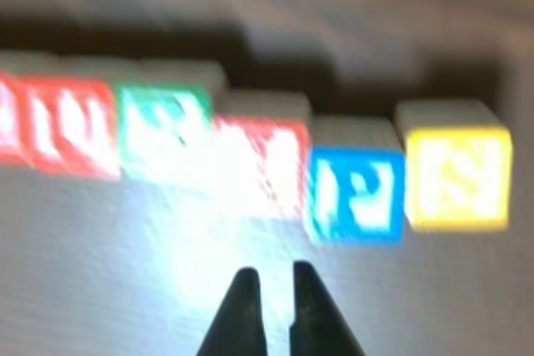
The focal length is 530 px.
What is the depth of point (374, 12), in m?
0.178
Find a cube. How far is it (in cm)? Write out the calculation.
Location: (457, 138)
Edge pixels: (408, 165), (510, 165)
Size in pixels = 510 − 408 = 102 px
True size ≈ 3.0 cm
Distance = focal length × true size / size in pixels = 530 × 3.0 / 102 = 15.6 cm
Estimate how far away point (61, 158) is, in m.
0.172
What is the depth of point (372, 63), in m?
0.183
